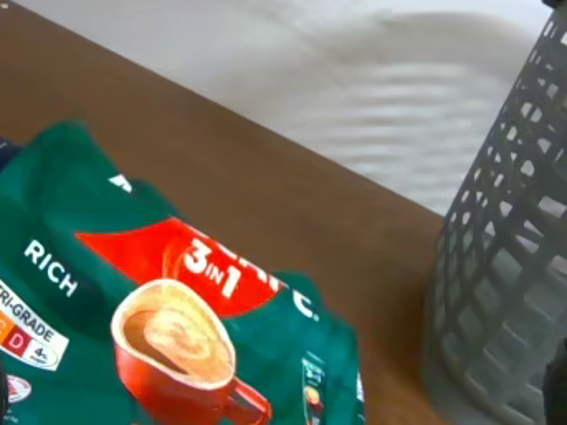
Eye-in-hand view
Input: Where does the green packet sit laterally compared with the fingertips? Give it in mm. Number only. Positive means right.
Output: -45
